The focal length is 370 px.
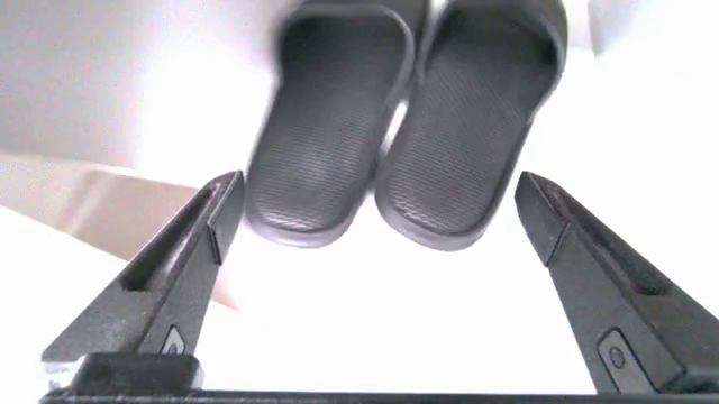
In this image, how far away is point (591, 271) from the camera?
8.9cm

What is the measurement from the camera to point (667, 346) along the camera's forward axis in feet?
0.220

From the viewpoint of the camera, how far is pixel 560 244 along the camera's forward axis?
0.101 m

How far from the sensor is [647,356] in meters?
0.071

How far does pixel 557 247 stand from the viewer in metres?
0.102

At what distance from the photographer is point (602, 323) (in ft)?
0.285
